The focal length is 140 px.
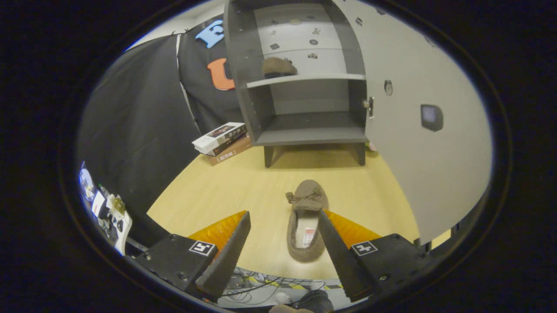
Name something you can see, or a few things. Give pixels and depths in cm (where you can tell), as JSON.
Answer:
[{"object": "brown slipper", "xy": [307, 221]}, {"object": "grey shoe cabinet", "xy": [304, 87], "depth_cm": 52.3}, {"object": "pale wooden tabletop", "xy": [226, 191], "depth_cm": 43.5}]

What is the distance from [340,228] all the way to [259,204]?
293mm

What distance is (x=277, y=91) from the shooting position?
55.4 centimetres

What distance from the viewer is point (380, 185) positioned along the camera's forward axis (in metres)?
0.34

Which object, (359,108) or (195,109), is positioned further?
(195,109)

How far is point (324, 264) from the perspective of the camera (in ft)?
0.62

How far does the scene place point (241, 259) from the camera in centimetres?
21.9

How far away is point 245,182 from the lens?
46.1 centimetres

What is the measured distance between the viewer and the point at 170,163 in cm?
80.1

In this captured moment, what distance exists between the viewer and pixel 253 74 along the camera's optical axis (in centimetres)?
37.2

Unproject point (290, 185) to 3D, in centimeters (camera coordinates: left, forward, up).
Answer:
(-2.4, 41.8, -7.9)

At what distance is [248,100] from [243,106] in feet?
0.12

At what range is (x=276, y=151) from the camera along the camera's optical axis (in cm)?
63.4

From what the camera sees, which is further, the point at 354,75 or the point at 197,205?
the point at 197,205

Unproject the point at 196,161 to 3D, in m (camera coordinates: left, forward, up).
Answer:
(0.481, 0.692, 0.002)

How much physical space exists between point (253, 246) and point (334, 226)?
228mm

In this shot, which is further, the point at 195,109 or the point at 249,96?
the point at 195,109

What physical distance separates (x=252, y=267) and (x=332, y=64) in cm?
79.4
